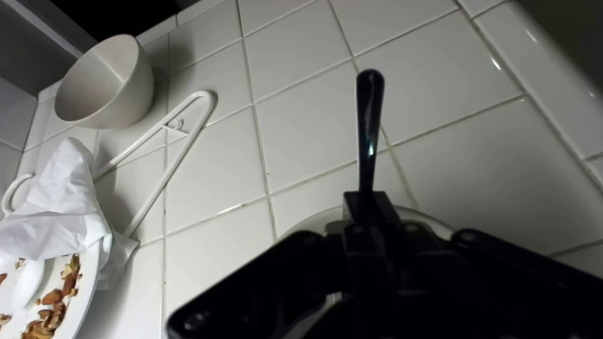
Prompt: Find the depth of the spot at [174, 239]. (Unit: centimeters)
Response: ~32.3cm.

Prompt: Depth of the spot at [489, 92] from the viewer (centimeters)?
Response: ~26.5cm.

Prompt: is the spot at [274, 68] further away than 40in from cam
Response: No.

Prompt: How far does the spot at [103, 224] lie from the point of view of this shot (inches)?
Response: ~12.4in.

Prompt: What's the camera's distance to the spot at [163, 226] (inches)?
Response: ~13.2in.

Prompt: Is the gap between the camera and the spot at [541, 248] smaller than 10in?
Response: Yes.

